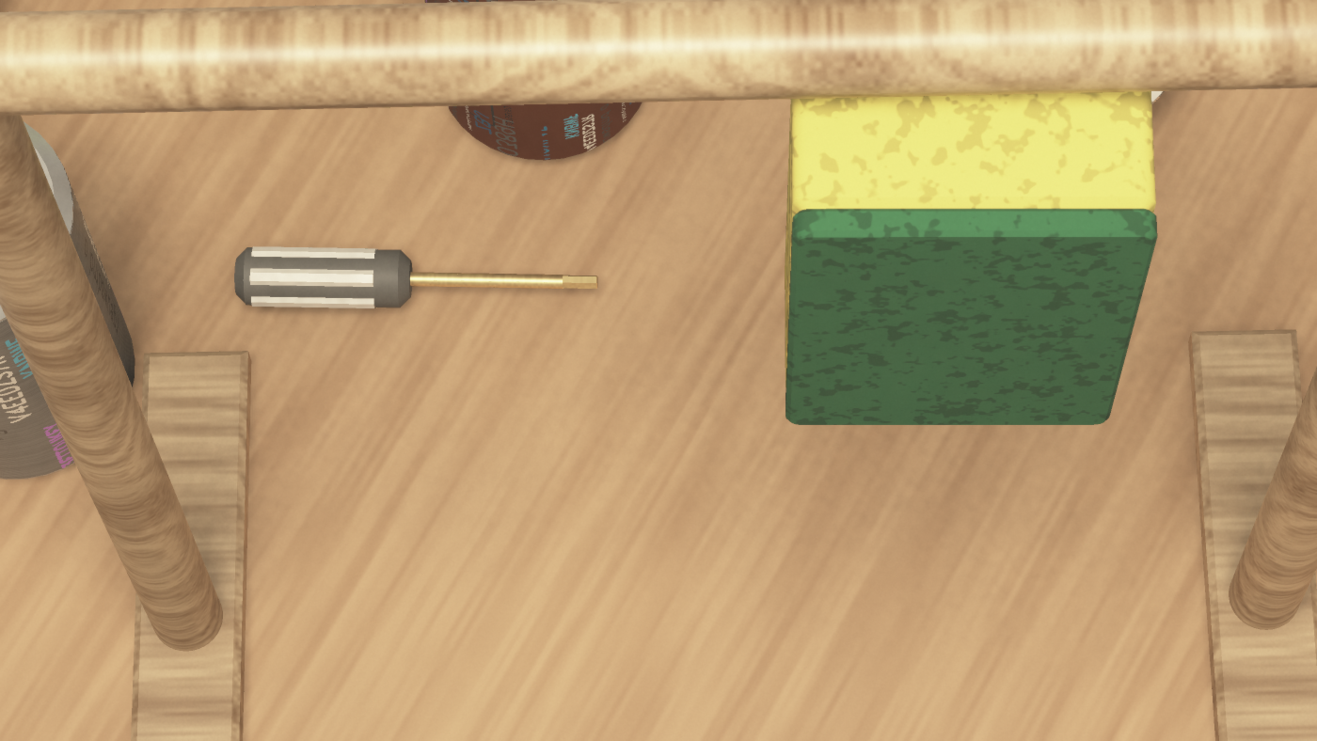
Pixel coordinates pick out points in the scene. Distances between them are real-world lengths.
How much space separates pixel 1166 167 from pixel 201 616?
1.024 feet

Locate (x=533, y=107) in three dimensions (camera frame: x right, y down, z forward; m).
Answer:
(-0.035, -0.075, 1.109)

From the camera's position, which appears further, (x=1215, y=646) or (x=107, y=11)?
(x=1215, y=646)

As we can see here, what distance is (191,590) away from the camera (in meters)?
1.044

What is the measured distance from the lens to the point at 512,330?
113.1cm

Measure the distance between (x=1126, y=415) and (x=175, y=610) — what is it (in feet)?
0.910

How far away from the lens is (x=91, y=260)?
1.048 metres

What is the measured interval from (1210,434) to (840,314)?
0.339 metres

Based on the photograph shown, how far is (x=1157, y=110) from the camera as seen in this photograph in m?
1.152

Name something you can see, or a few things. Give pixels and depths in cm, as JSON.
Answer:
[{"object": "screwdriver", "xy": [359, 277], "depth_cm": 111.8}]

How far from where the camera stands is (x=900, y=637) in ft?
3.597

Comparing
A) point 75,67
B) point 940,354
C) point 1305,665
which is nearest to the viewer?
point 75,67

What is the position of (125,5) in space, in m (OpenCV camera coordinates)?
(-0.160, -0.109, 1.170)

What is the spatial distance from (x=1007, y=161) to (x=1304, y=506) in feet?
0.857

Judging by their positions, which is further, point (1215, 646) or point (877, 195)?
point (1215, 646)

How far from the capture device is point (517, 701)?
1.091m

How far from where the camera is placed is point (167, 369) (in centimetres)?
111.6

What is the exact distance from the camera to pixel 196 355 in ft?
3.664
